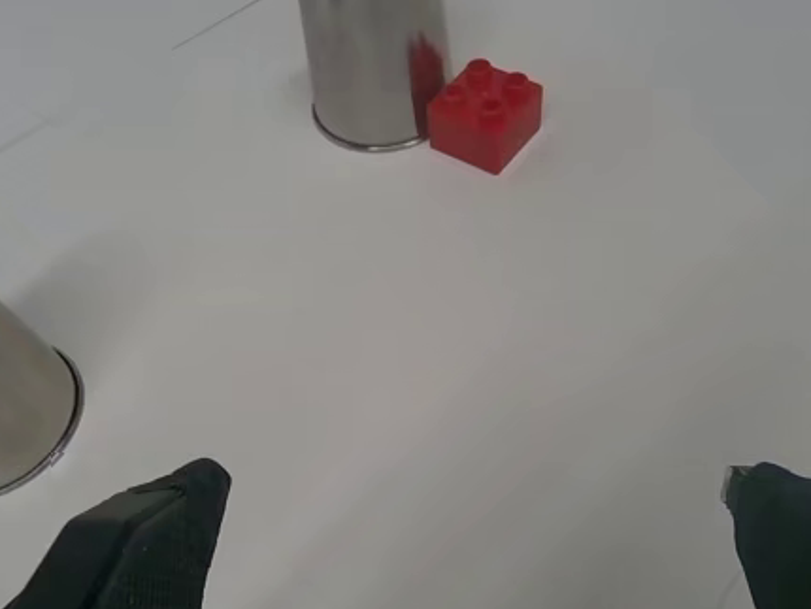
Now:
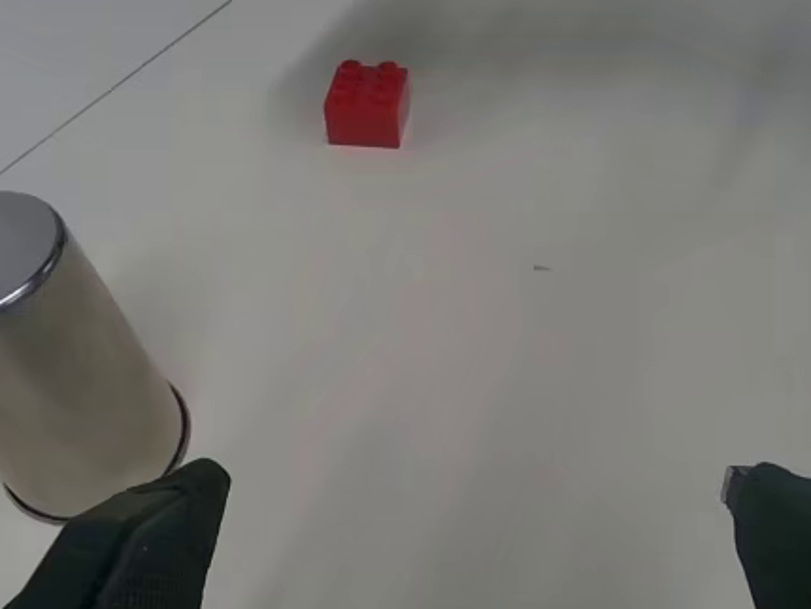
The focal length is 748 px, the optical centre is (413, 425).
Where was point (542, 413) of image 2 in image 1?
[808, 217]
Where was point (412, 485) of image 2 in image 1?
[672, 248]
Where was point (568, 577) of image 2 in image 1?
[798, 345]
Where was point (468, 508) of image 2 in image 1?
[719, 275]
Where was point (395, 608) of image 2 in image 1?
[636, 333]
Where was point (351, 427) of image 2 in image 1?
[628, 193]
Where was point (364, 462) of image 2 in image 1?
[634, 222]
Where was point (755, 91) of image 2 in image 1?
out of view
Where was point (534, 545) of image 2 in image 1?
[773, 316]
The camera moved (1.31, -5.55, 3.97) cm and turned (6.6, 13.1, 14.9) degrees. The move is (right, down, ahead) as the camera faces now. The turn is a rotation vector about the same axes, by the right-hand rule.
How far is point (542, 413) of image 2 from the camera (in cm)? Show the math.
In image 1: (808, 217)
Lens distortion: small
Corrected for the turn = (808, 217) rotated by (-6.6, -13.1, -14.9) degrees = (556, 256)
Disparity in y = 256 - 413 = -157 px
Pixels from centre = 256 - 425 = -169 px
Depth = (focal length × move down - pixels from centre × move ahead) / disparity = (748 × (-5.55) - (-169) × 3.97) / (-157) = (-4151.4 - (-670.93)) / (-157) = -3480.47 / (-157) = 22.2 cm
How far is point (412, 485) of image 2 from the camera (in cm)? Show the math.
In image 1: (672, 248)
Lens distortion: small
Corrected for the turn = (672, 248) rotated by (-6.6, -13.1, -14.9) degrees = (451, 307)
Disparity in y = 307 - 485 = -178 px
Pixels from centre = 307 - 425 = -118 px
Depth = (focal length × move down - pixels from centre × move ahead) / disparity = (748 × (-5.55) - (-118) × 3.97) / (-178) = (-4151.4 - (-468.46)) / (-178) = -3682.94 / (-178) = 20.7 cm
